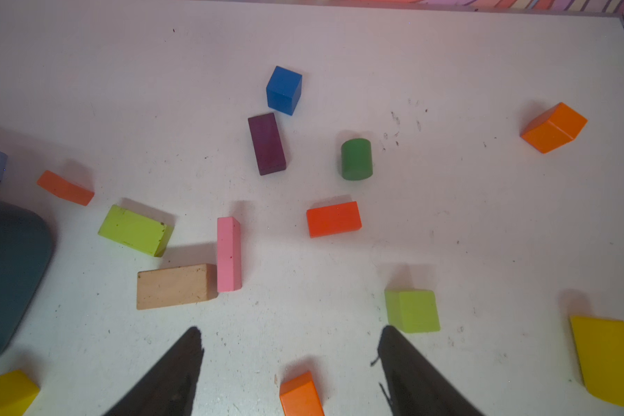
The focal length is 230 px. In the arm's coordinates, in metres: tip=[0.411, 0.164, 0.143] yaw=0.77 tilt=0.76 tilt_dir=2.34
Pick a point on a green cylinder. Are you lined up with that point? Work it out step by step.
Green cylinder: pixel (356, 159)
Spot straight below the gripper: (290, 308)
Error right in the picture ≈ 0.064 m
Error up in the picture ≈ 0.132 m
Picture right, in the arm's axes = (cos(yaw), sin(yaw)) = (cos(0.77), sin(0.77)) = (0.718, 0.696)
Picture up, in the arm's axes = (-sin(yaw), cos(yaw)) = (-0.696, 0.718)
Move = error right × picture right + error up × picture up = 0.064 × (0.718, 0.696) + 0.132 × (-0.696, 0.718) = (-0.046, 0.139) m
Target = tip + move = (0.411, 0.164) + (-0.046, 0.139) = (0.365, 0.303) m
Distance to move = √((-0.046)² + 0.139²) = 0.146 m
Lined up (within 0.02 m)? 0.146 ≥ 0.02, so no
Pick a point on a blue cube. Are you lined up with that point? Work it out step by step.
Blue cube: pixel (284, 90)
Spot straight below the gripper: (290, 308)
Error right in the picture ≈ -0.009 m
Error up in the picture ≈ 0.202 m
Picture right, in the arm's axes = (cos(yaw), sin(yaw)) = (cos(0.77), sin(0.77)) = (0.718, 0.696)
Picture up, in the arm's axes = (-sin(yaw), cos(yaw)) = (-0.696, 0.718)
Move = error right × picture right + error up × picture up = -0.009 × (0.718, 0.696) + 0.202 × (-0.696, 0.718) = (-0.147, 0.139) m
Target = tip + move = (0.411, 0.164) + (-0.147, 0.139) = (0.264, 0.303) m
Distance to move = √((-0.147)² + 0.139²) = 0.202 m
Lined up (within 0.02 m)? 0.202 ≥ 0.02, so no
